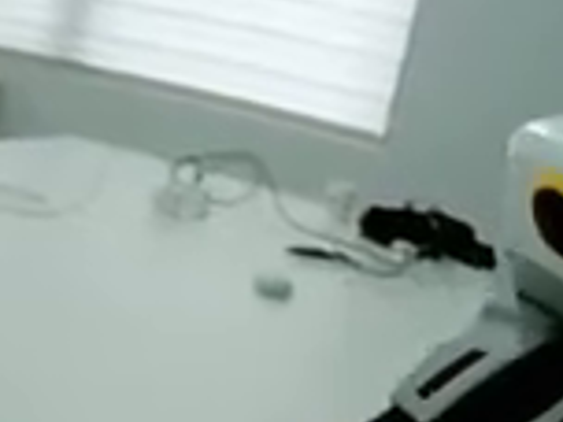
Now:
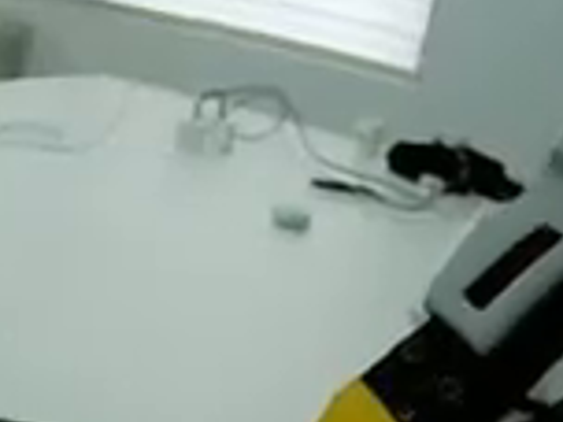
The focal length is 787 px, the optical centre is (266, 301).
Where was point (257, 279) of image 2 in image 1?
[236, 348]
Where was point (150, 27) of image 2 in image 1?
[120, 90]
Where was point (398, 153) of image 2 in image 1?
[370, 219]
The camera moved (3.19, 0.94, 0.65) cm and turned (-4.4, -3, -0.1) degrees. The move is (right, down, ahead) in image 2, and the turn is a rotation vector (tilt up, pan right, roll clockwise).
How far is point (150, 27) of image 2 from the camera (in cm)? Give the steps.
Same point in image 1: (120, 90)
Lens distortion: too large to triangulate
Estimated depth ~ 255.9 cm
